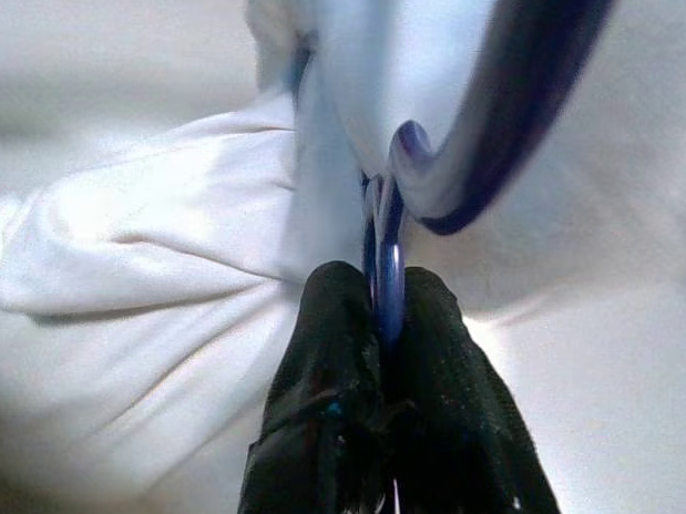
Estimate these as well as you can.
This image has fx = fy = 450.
Judge whether the spot at (524, 55) lies more than 2 inches away from the camera. Answer yes or no.
Answer:
yes
Judge whether the spot at (539, 75) lies more than 1 inch away from the camera. Answer yes or no.
Answer:
yes
Judge whether the spot at (306, 333) lies more than 5 inches away from the camera. Answer yes or no.
Answer:
no
